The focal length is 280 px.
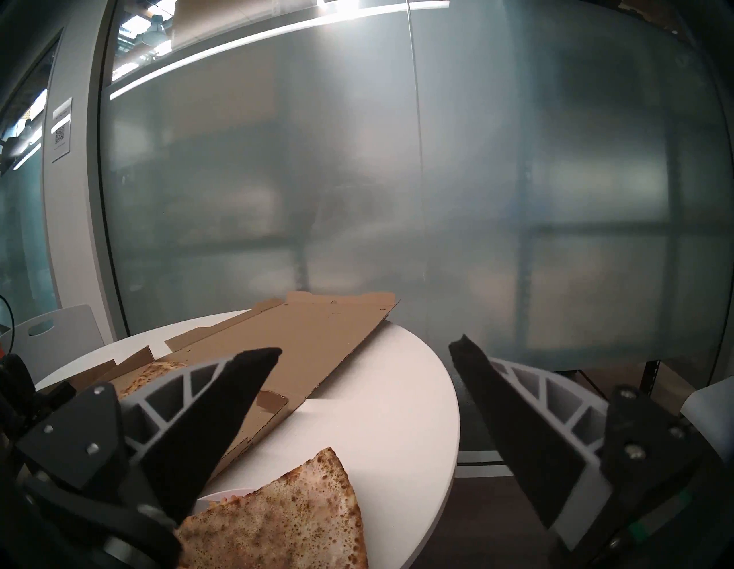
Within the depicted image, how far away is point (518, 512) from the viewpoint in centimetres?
80.3

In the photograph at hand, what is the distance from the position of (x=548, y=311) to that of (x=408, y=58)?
89.9 centimetres

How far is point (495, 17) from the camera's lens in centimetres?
67.5

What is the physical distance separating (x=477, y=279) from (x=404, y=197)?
13.59 inches

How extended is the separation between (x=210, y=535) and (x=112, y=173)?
4.712 ft

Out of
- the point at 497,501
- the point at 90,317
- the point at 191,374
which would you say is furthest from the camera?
the point at 90,317

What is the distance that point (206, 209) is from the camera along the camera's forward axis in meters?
0.975

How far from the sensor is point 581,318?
84.0 centimetres

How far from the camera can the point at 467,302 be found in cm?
89.2

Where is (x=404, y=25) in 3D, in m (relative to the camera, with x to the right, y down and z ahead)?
(0.124, -0.767, 0.729)

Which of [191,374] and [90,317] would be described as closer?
[191,374]

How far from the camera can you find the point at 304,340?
0.625m

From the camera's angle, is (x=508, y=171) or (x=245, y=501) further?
(x=508, y=171)

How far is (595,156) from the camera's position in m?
0.718

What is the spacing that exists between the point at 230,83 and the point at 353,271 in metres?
0.773

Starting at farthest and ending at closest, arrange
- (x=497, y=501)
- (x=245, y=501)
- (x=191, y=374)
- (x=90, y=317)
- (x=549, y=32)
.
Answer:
(x=90, y=317)
(x=497, y=501)
(x=549, y=32)
(x=245, y=501)
(x=191, y=374)

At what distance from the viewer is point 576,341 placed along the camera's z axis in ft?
2.825

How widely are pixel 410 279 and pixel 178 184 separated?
92.3 cm

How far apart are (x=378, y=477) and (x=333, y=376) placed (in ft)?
0.733

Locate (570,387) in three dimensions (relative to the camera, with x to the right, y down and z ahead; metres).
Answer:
(0.057, 0.029, 0.068)

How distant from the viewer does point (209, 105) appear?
884 millimetres

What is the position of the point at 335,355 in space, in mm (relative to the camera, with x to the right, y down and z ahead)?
(-54, 147, 539)
